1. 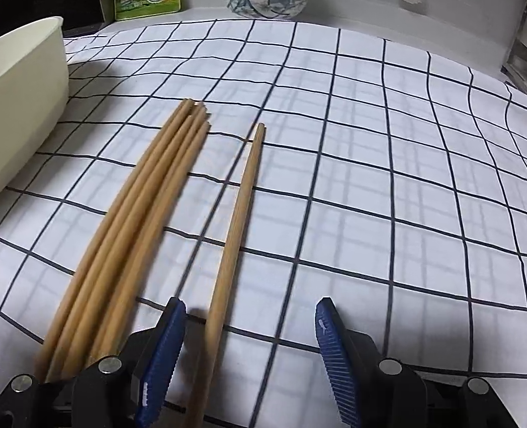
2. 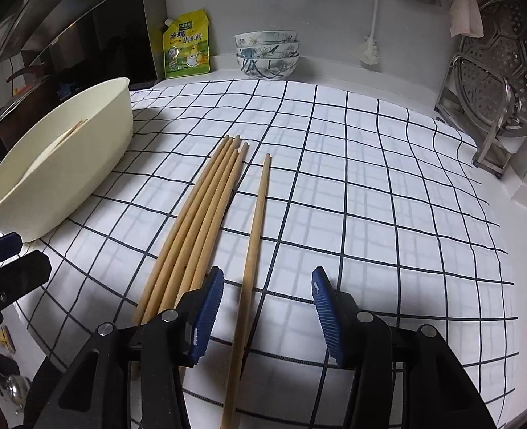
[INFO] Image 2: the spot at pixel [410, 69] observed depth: 33.5 centimetres
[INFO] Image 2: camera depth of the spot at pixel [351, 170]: 21.0 centimetres
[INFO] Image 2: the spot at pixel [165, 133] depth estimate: 26.3 centimetres
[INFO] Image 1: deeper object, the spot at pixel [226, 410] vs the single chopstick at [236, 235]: the single chopstick at [236, 235]
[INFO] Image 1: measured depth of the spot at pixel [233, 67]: 26.6 centimetres
